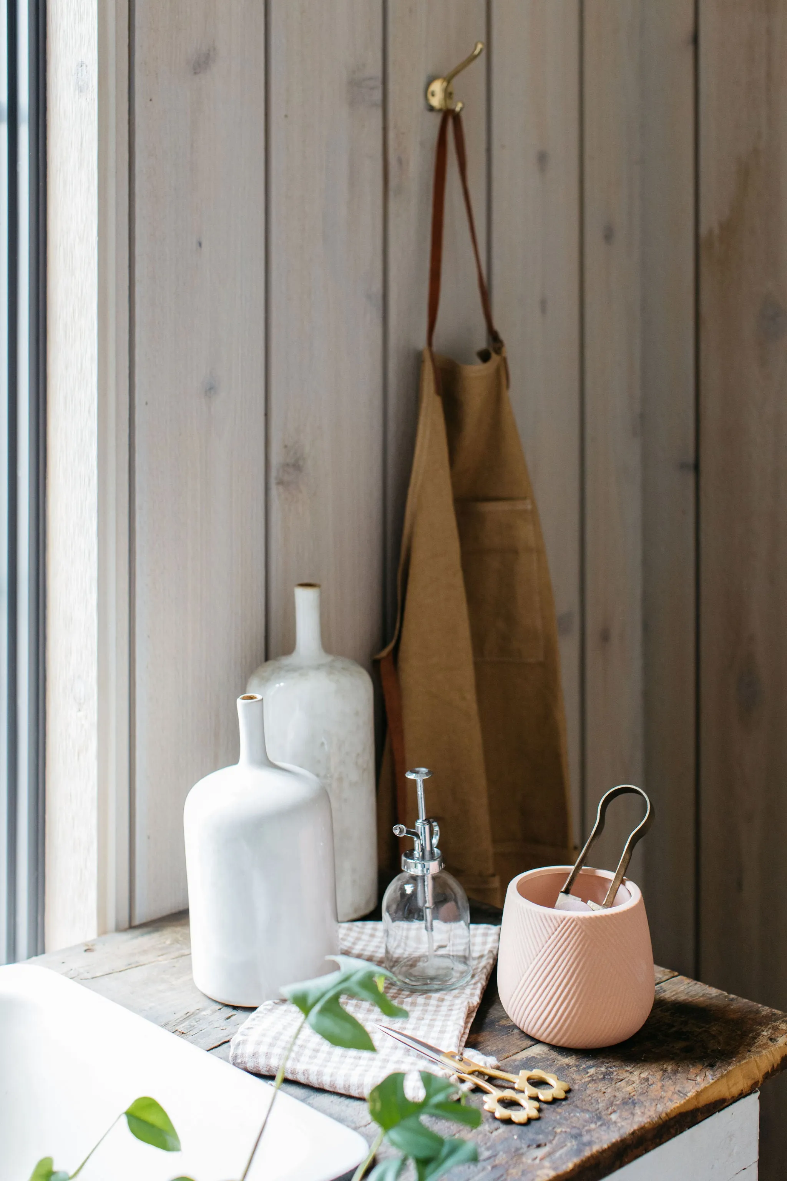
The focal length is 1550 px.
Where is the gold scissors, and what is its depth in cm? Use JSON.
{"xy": [486, 1073], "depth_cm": 119.8}
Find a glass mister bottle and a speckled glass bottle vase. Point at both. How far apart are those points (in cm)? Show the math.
Glass mister bottle: pixel (425, 911), depth ≈ 136.7 cm
Speckled glass bottle vase: pixel (327, 743), depth ≈ 149.8 cm
Gap across the image ≈ 16.4 cm
Depth gap = 149.8 − 136.7 = 13.1 cm
Straight-line distance = √(gap across the image² + depth gap²) = √(16.4² + 13.1²) = 21.0 cm
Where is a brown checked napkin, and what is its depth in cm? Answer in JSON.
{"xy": [391, 1055], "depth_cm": 121.7}
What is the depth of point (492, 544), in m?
1.78
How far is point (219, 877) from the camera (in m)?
1.32
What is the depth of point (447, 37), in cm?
176.3
